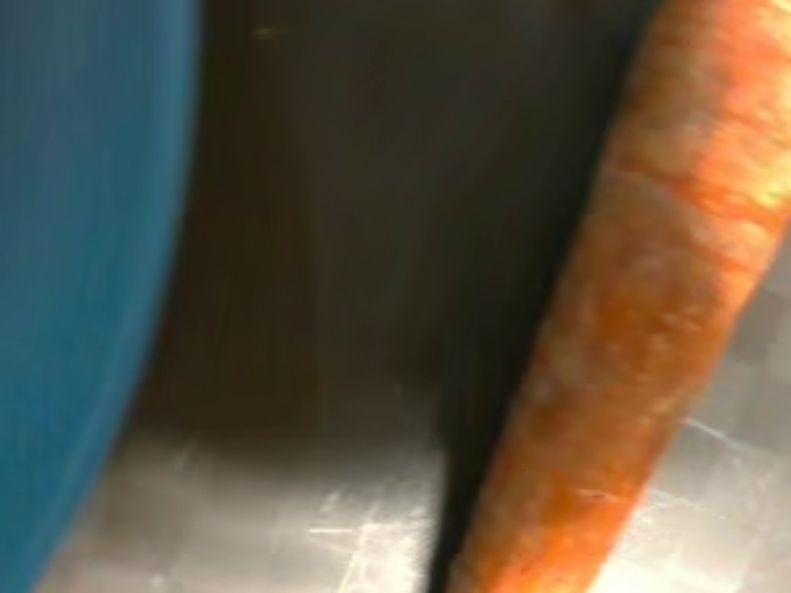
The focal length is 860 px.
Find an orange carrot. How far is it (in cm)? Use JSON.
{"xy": [747, 56], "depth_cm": 10.2}
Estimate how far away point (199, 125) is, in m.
0.118
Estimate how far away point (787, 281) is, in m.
0.138
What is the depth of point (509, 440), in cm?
11.9
